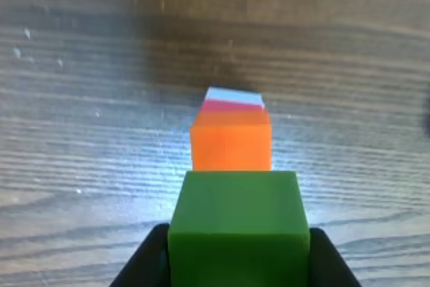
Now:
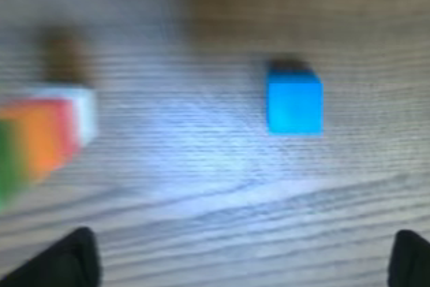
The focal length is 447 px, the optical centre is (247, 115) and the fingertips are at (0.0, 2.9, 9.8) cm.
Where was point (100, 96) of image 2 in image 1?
[265, 102]
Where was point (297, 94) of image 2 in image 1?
out of view
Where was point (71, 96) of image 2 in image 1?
[254, 100]
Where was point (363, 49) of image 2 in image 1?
out of view
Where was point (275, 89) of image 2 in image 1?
out of view
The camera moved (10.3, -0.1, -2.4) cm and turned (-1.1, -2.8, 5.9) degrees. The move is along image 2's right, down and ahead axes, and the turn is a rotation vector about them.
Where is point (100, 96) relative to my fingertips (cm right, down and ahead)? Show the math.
In image 1: (265, 102)
Lens distortion: small
With the camera's turn undone = (265, 102) rotated by (1.1, 2.8, -5.9) degrees = (285, 90)
Shift in x = 285 - 100 = 185 px
Pixels from centre = 285 - 247 = 38 px
Depth = (focal length * move right - pixels from centre * move ahead) / shift = (447 * 10.3 - 38 * (-2.4)) / 185 = (4604.1 - (-91.2)) / 185 = 4695.3 / 185 = 25.4 cm
Right of the camera = (x - centre x) * depth / focal length = (100 - 247) * 25.4 / 447 = -8.4 cm
Down from the camera = (y - centre y) * depth / focal length = (96 - 115) * 25.4 / 447 = -1.1 cm
From the fingertips = (right, down, depth) - fingertips = (-8.4, -1.1, 25.4) - (0.0, 2.9, 9.8) = (-8.4, -4.0, 15.6) cm
Is that point where the fingertips would close? no
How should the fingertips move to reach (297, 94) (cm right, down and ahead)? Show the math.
In image 1: out of view, so can't triangulate
Depth by eye ≈ 22.9 cm
Right of the camera = (x - centre x) * depth / focal length = (297 - 247) * 22.9 / 447 = 2.6 cm
Down from the camera = (y - centre y) * depth / focal length = (94 - 115) * 22.9 / 447 = -1.1 cm
From the fingertips = (right, down, depth) - fingertips = (2.6, -1.1, 22.9) - (0.0, 2.9, 9.8) = (2.6, -4.0, 13.1) cm
Is that point where the fingertips would close? no
